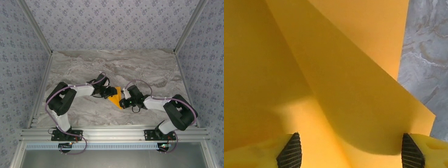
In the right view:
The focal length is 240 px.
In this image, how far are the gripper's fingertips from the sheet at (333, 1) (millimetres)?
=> 56 mm
